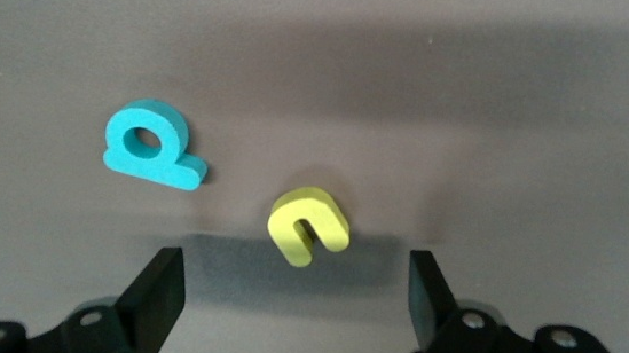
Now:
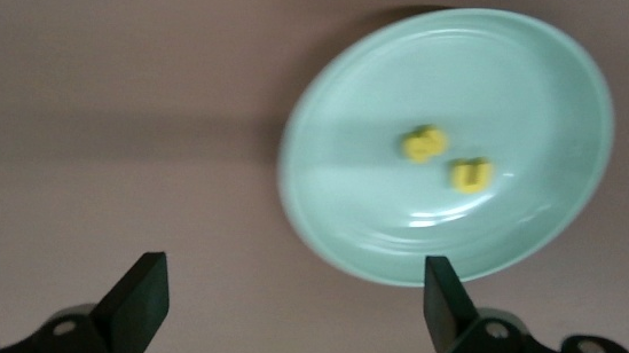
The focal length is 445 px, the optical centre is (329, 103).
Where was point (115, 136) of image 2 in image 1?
[518, 142]
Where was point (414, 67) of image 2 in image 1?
out of view
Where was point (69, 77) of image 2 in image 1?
[482, 13]
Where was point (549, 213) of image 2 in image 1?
out of view
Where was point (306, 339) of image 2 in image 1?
out of view
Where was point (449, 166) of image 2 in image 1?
out of view
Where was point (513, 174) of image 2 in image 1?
out of view
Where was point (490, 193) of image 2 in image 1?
out of view
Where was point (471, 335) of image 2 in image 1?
on the gripper
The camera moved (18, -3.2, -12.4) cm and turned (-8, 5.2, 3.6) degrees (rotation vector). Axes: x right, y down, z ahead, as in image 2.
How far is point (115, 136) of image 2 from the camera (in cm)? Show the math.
Same point in image 1: (518, 142)
Lens distortion: small
Corrected for the turn = (518, 142) rotated by (8, -5.2, -3.6) degrees = (472, 69)
Parallax in x = 472 - 115 = 357 px
Pixels from centre = 472 - 329 = 143 px
Depth = (focal length * move right - pixels from centre * move ahead) / parallax = (445 * 18 - 143 * (-12.4)) / 357 = (8010 - (-1773.2)) / 357 = 9783.2 / 357 = 27.4 cm
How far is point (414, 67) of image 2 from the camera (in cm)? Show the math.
Same point in image 1: out of view, so can't triangulate
Depth ~ 25.9 cm
